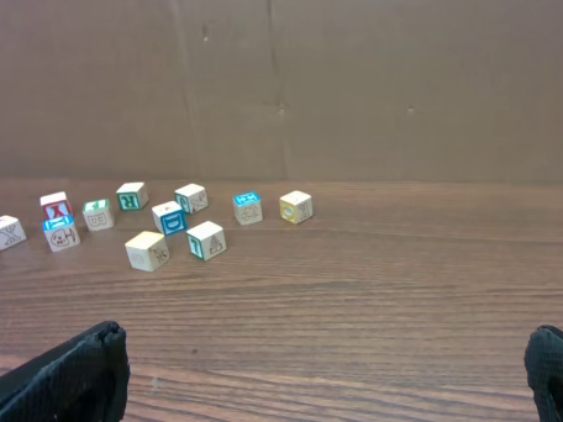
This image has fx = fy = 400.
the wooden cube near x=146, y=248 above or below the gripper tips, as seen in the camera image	Above.
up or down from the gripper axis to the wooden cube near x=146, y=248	Down.
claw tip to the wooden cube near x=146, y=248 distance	39.2 centimetres.
